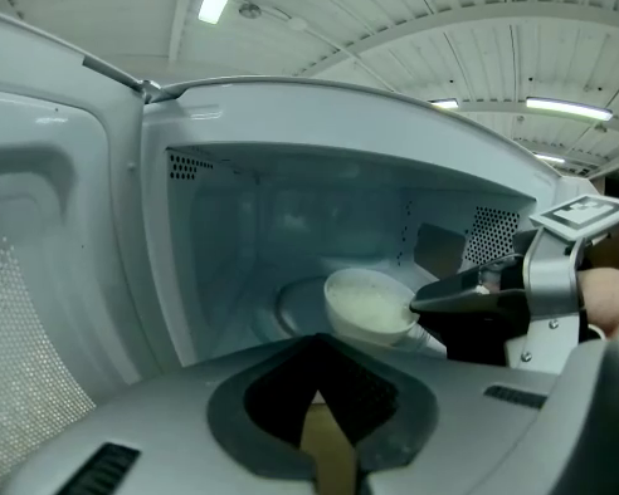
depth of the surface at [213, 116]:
3 inches
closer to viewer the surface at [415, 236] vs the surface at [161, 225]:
the surface at [161, 225]
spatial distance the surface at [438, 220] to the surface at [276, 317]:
10 inches
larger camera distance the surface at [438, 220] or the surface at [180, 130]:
the surface at [438, 220]
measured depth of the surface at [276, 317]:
9 inches
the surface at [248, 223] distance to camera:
13 inches
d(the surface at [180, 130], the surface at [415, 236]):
14 inches
